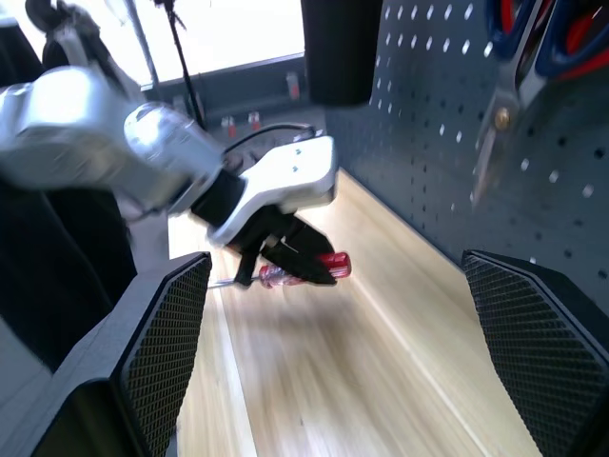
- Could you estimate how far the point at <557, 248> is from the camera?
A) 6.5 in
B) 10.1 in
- B
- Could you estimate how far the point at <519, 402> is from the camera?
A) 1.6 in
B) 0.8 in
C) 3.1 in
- C
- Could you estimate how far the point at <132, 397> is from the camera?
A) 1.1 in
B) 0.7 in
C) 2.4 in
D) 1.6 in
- C
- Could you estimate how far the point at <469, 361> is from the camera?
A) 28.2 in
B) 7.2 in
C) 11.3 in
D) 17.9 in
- C
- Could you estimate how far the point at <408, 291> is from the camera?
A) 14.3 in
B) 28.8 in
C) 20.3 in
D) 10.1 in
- A
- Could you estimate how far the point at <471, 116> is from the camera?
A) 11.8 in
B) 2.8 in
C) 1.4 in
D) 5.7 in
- A
